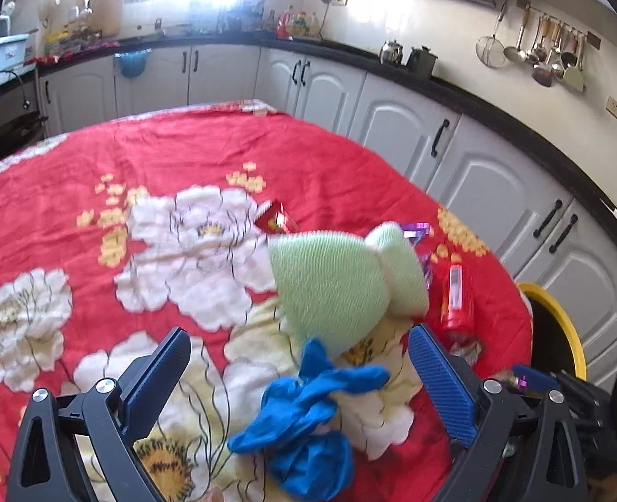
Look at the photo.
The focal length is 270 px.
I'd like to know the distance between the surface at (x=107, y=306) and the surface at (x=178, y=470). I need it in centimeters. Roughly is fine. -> I'd say 12 cm.
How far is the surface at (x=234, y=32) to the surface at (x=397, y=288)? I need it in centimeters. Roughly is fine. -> About 199 cm apart.
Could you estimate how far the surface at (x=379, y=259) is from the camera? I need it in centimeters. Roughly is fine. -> About 18 cm.
